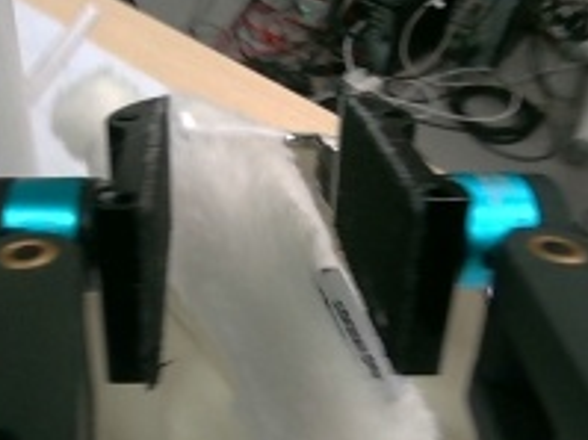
Q1. Check if the fuzzy cream cloth at (273, 279) is closer to camera than the point at (391, 33). Write 1 for yes and 0 for no.
A1. 1

Q2. Check if the point at (291, 397) is closer to camera than the point at (533, 4). Write 1 for yes and 0 for no.
A2. 1

Q3. Check if the point at (421, 205) is closer to camera than the point at (311, 249). Write 1 for yes and 0 for no.
A3. 1

Q4. Check if the point at (471, 143) is closer to camera than the point at (258, 10). Write 1 for yes and 0 for no.
A4. 1

